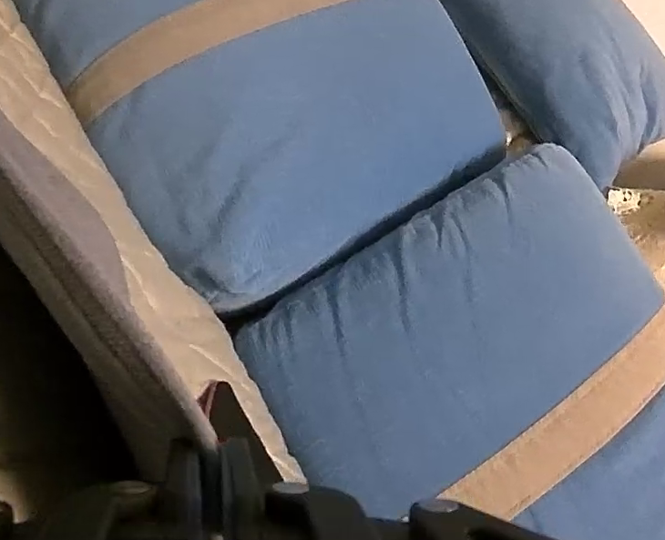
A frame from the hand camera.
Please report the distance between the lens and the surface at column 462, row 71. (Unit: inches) 21.9in.
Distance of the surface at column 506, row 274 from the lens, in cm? 46.9cm.
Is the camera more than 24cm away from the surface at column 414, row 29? Yes.
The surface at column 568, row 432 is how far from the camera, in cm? 43.6cm.
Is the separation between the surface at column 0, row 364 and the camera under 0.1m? No.
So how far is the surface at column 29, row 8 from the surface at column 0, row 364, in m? 0.396m.
